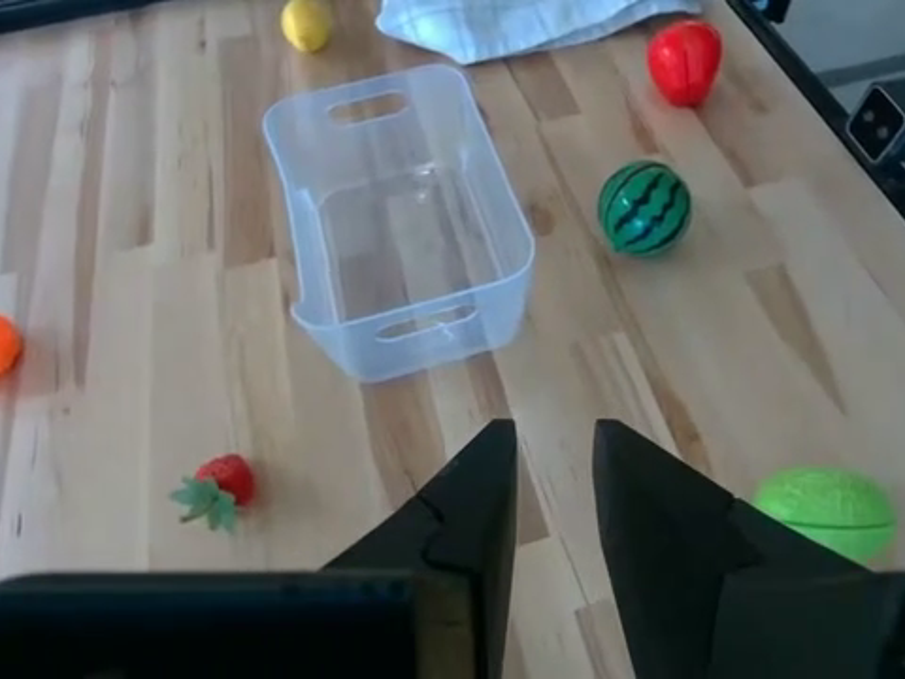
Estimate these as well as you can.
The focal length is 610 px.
Suppose a half-photo thumbnail must include the striped watermelon. Which half, left or right, should it show?
Answer:
right
If you read the image row by row starting at the bottom edge, which of the striped watermelon or the strawberry near (217,491) comes up first?
Answer:
the strawberry
Suppose the picture is rotated 360 degrees. Which side of the gripper would the strawberry near (217,491) then be on, left or right?
Answer:
left
If y counts upward from the bottom of the image, does max(y of the strawberry near (217,491), y of the striped watermelon) equal the y of the strawberry near (217,491)?
Answer:
no
If the gripper sweeps from the far right of the camera view to the far left, does it pass the striped watermelon after or before passing its current position?
Answer:
before
